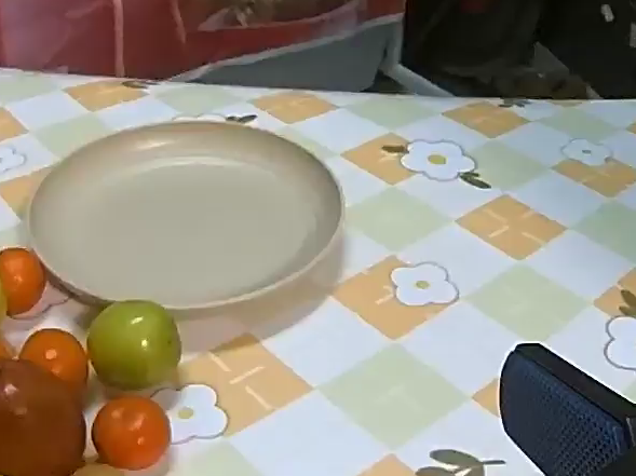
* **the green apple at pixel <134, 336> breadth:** 45 millimeters
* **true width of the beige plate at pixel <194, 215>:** 195 millimeters
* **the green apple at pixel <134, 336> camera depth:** 380 millimeters
